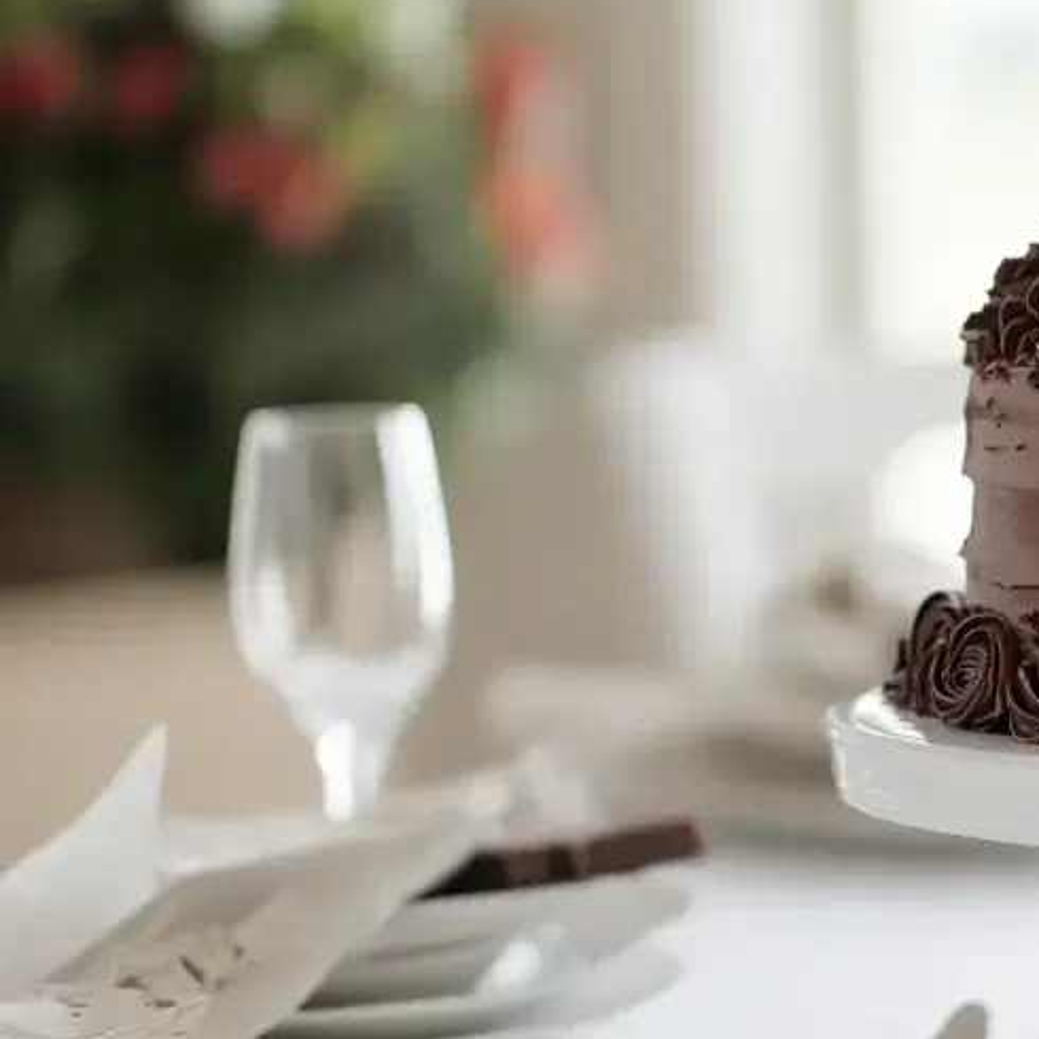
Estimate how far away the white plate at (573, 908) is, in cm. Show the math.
Opposite edges: (366, 949), (688, 908)
Physical size ≈ 8.1 cm
Apparent size = sqrt((688 - 366)^2 + (949 - 908)^2) = 325 px
Focal length ≈ 5520 px
Distance = focal length * physical size / apparent size = 5520 * 8.1 / 325 = 137.6 cm
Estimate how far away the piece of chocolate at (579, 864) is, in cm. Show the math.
Opposite edges: (426, 891), (705, 847)
Physical size ≈ 7.2 cm
Apparent size = sqrt((705 - 426)^2 + (891 - 847)^2) = 282 px
Distance = focal length * physical size / apparent size = 5520 * 7.2 / 282 = 140.9 cm
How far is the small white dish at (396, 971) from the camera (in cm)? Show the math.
Opposite edges: (305, 1005), (513, 942)
Physical size ≈ 5.4 cm
Apparent size = sqrt((513 - 305)^2 + (1005 - 942)^2) = 217 px
Distance = focal length * physical size / apparent size = 5520 * 5.4 / 217 = 137.4 cm
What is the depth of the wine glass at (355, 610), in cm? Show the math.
Opposite edges: (329, 407), (350, 820)
Physical size ≈ 11.4 cm
Apparent size = sqrt((350 - 329)^2 + (820 - 407)^2) = 414 px
Distance = focal length * physical size / apparent size = 5520 * 11.4 / 414 = 152.0 cm
